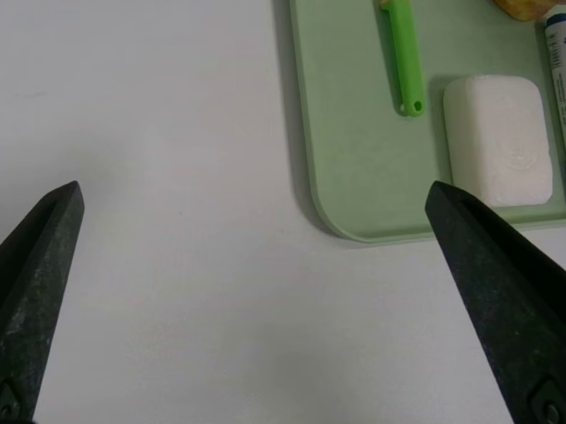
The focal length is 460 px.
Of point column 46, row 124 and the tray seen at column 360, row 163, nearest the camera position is point column 46, row 124.
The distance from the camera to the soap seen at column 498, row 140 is 12.3 in.
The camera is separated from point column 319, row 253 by 11.1 in.
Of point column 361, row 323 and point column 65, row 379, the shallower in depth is point column 65, row 379.
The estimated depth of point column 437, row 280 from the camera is 12.5 in.
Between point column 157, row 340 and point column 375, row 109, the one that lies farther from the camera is point column 375, row 109.
